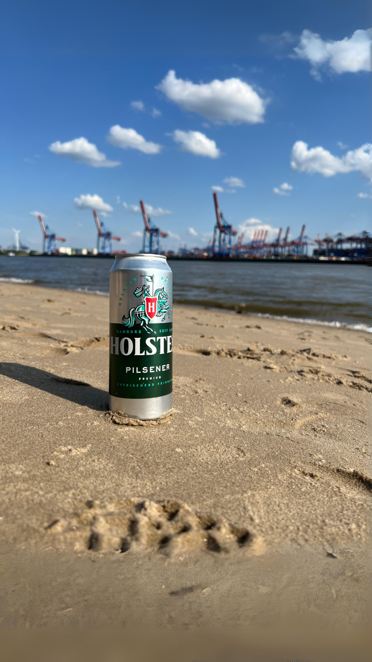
How far back from the lens is the can lid? 47.7 cm
Is pixel (106, 564) nearer to the camera than the beer can at pixel (140, 336), or the other way round? pixel (106, 564)
Which is at a greater distance from the camera, pixel (56, 503) or pixel (152, 270)? pixel (152, 270)
Report the depth value at pixel (165, 337). 49.4 cm
